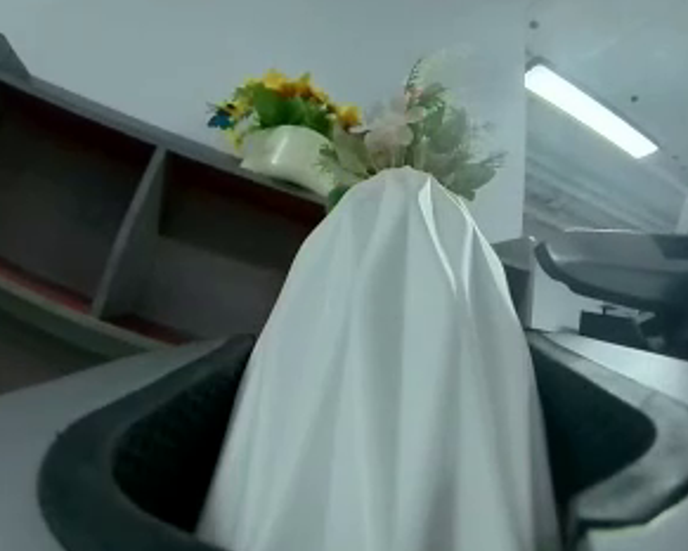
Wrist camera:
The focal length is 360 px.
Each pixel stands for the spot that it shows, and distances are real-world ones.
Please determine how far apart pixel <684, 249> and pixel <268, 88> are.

44.3 centimeters.

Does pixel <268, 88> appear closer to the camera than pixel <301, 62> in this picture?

Yes.

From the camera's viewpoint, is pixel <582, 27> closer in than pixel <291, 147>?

No.

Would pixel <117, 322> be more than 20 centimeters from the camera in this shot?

Yes.

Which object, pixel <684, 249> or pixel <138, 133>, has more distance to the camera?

Pixel <138, 133>.

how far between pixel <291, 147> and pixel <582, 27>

202.2 centimeters.

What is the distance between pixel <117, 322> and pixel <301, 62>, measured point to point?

50.2 centimeters.

